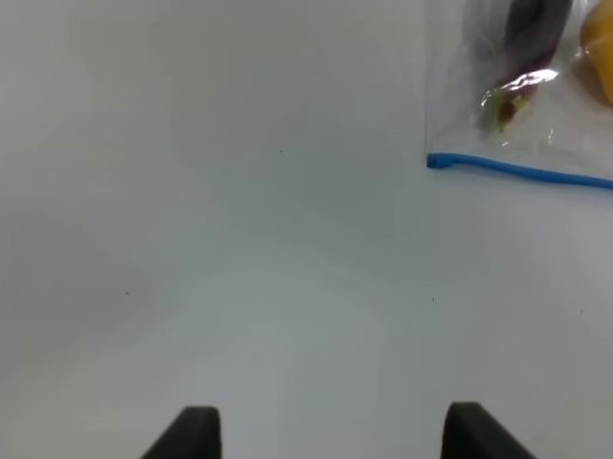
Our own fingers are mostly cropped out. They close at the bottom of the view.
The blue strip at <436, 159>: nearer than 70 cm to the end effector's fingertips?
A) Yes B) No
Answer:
A
